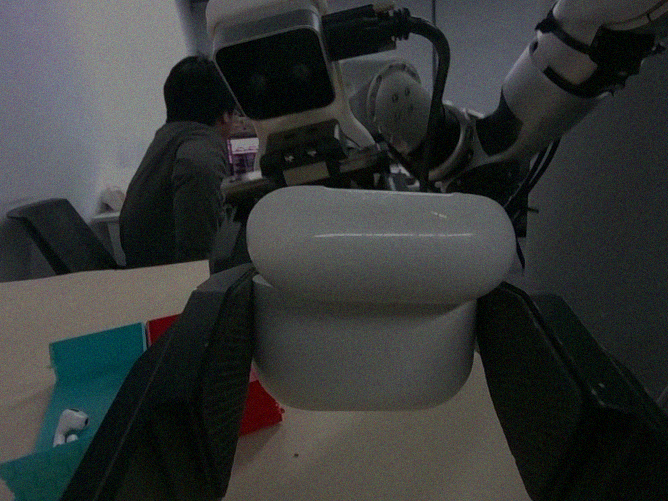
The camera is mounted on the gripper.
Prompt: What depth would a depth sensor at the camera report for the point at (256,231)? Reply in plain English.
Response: Looks like 8.0 cm.

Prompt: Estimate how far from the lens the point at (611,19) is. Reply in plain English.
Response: Around 23.8 cm.

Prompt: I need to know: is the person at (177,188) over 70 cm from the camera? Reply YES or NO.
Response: YES

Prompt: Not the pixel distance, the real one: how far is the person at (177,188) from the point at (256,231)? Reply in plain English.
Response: Roughly 87.9 cm in a straight line.

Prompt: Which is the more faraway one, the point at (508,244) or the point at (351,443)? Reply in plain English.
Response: The point at (351,443) is deeper.

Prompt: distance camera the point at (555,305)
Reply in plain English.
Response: About 7.3 cm.

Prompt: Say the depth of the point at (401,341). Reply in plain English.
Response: Estimated at 8.7 cm.

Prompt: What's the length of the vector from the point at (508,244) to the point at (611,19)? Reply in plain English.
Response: approx 24.6 cm

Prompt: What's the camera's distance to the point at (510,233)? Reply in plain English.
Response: 8.2 cm or so.

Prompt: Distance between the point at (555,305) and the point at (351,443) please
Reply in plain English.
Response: About 23.5 cm, straight-line.

